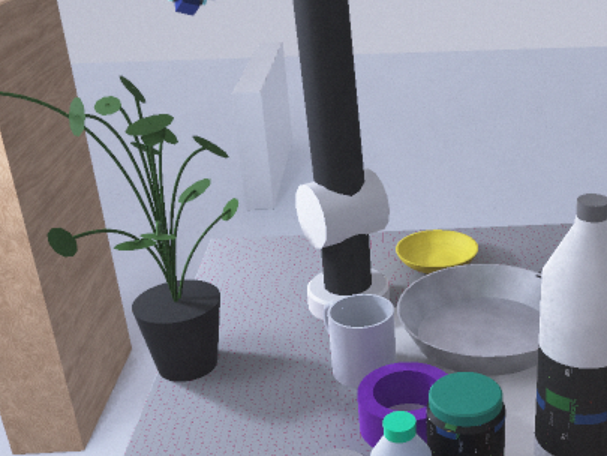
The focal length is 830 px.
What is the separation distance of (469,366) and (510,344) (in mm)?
92

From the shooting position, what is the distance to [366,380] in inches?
37.94

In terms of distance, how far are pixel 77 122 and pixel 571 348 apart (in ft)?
1.840

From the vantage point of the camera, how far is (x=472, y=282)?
1194mm

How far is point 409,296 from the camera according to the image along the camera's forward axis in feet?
3.768

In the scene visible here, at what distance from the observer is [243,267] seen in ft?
4.444

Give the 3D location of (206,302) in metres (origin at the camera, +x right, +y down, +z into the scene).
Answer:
(-0.119, 0.093, 1.069)

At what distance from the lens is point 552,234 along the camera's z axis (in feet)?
4.469

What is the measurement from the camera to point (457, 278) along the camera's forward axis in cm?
119.3

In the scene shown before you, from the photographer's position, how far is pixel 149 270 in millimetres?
2875

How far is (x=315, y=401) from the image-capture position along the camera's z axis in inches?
40.12

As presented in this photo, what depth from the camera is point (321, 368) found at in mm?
1081

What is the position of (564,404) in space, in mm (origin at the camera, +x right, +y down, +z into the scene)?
(254, 173, 789)

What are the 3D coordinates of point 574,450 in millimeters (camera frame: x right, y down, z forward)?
(271, 225, 805)
